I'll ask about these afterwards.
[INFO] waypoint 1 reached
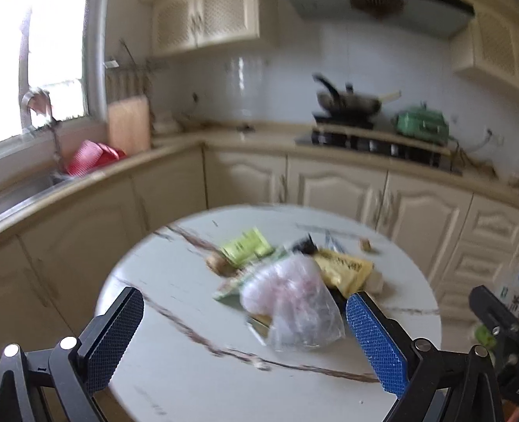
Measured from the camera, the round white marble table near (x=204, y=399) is 0.209 meters away.
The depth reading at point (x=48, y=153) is 0.803 meters.
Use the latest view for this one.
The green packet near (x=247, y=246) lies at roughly 0.448 meters from the camera.
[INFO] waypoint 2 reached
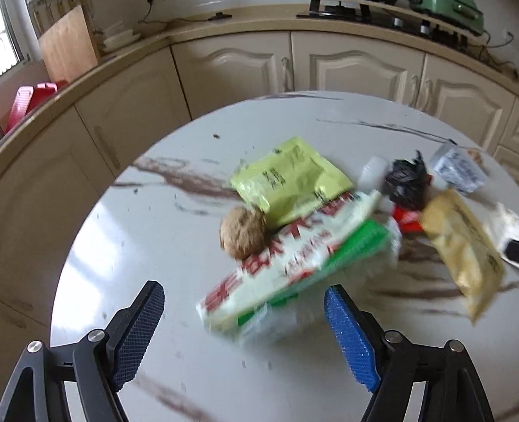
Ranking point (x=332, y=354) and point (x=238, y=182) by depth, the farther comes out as point (x=238, y=182).
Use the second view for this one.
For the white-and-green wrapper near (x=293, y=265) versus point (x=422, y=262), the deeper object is point (x=422, y=262).
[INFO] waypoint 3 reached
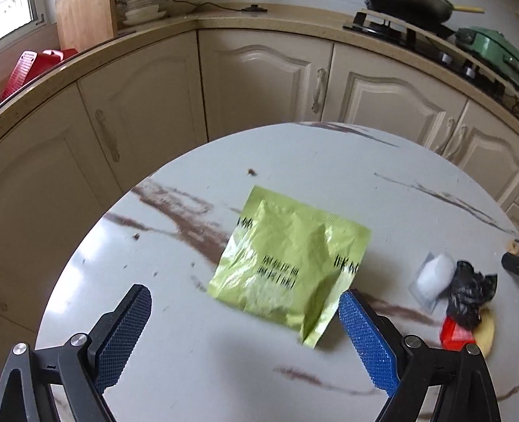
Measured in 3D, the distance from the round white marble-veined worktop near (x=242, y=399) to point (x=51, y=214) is 0.544 meters.
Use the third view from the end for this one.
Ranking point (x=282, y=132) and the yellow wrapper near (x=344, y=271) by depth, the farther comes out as point (x=282, y=132).
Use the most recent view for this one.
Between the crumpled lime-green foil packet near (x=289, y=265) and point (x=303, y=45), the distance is 0.664 meters.
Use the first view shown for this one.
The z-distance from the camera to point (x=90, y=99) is 1.079 meters.
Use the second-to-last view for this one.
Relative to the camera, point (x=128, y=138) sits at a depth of 0.612 meters.
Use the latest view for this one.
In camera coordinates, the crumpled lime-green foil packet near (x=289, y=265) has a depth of 0.137 meters.
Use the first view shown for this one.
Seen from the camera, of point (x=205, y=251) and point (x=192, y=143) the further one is point (x=192, y=143).
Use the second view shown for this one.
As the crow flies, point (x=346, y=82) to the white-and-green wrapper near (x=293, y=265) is 0.728 meters.
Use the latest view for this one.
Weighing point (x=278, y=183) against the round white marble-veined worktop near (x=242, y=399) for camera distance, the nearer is the round white marble-veined worktop near (x=242, y=399).
